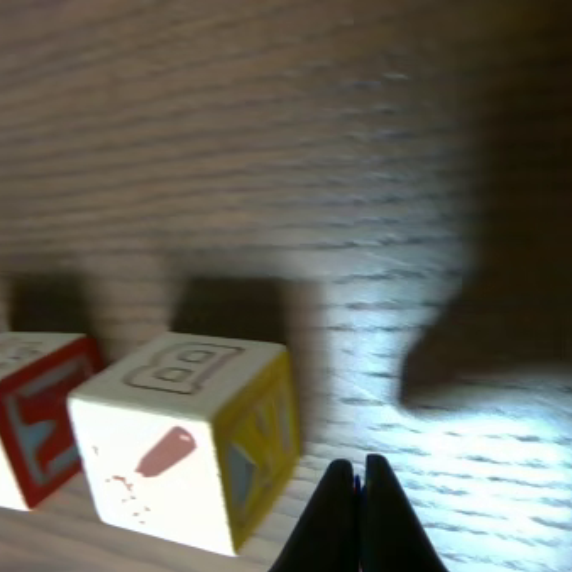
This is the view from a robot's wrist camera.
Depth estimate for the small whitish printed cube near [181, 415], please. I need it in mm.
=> About 90 millimetres.
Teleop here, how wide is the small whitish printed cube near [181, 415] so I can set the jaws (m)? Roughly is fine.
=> Best guess: 0.04 metres.
